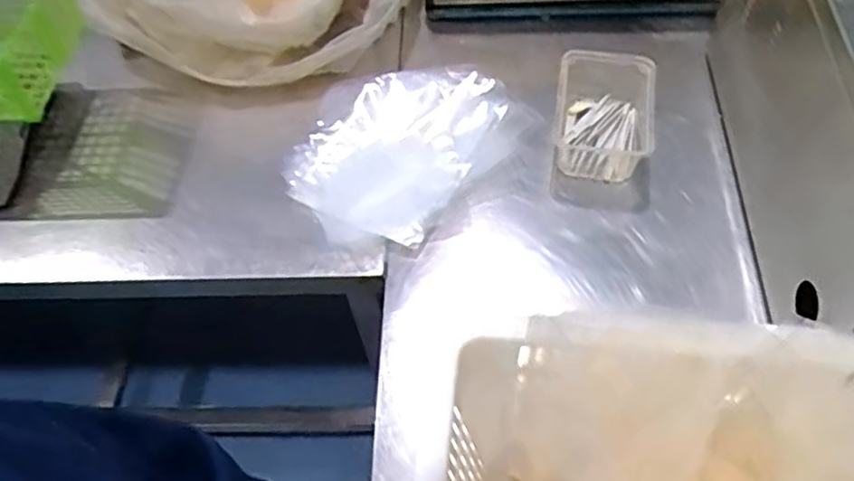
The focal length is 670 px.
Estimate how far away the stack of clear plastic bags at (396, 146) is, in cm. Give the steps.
Opposite edges: (452, 70), (348, 228)
Physical size ≈ 24.7 cm
Size in the image = √((452 - 348)² + (228 - 70)²) = 189 px
Depth = focal length · physical size / size in the image = 670 · 24.7 / 189 = 87.6 cm
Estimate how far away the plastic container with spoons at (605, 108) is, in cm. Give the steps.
Opposite edges: (606, 52), (606, 183)
Physical size ≈ 16.8 cm
Size in the image = 183 - 52 = 131 px
Depth = focal length · physical size / size in the image = 670 · 16.8 / 131 = 85.9 cm
